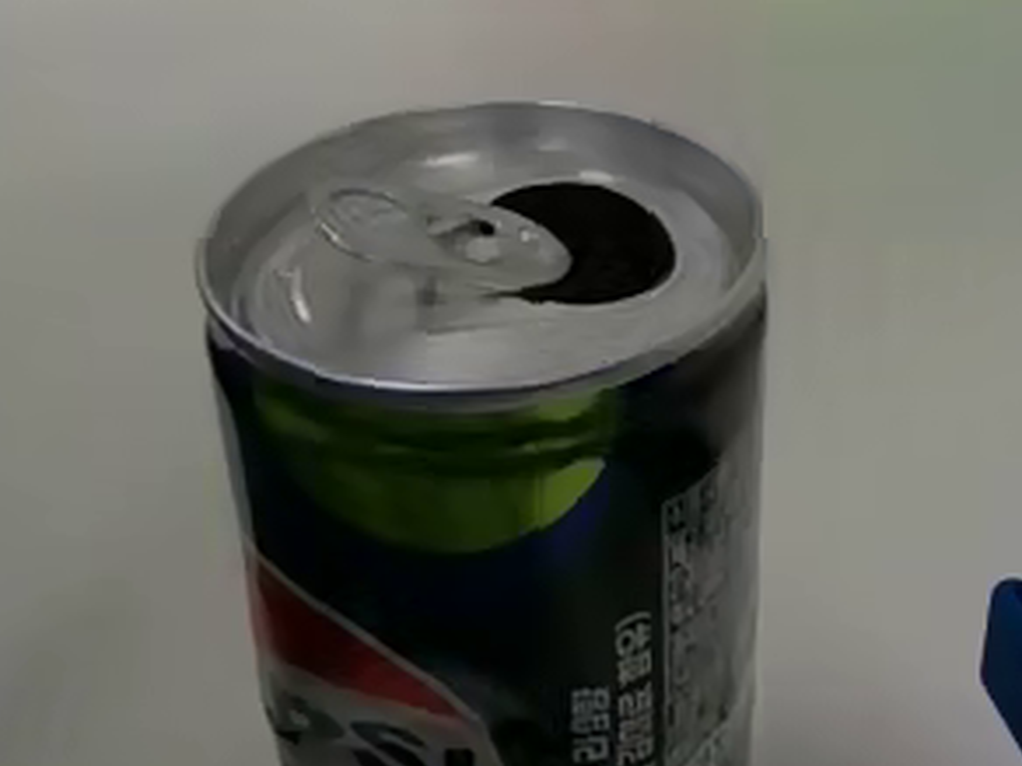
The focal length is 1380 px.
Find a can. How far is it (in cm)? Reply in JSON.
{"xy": [505, 624], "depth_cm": 11.7}
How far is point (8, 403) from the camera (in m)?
0.285
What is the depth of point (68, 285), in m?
0.328
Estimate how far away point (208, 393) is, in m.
0.285
